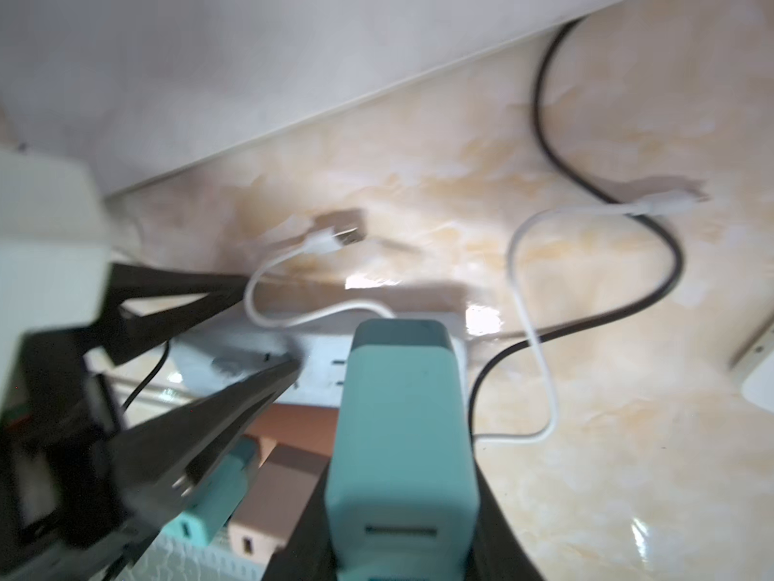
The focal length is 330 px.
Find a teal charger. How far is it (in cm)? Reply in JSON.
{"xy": [400, 491], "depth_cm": 5.9}
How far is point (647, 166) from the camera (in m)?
0.14
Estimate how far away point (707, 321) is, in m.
0.15
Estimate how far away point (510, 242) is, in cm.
15.8
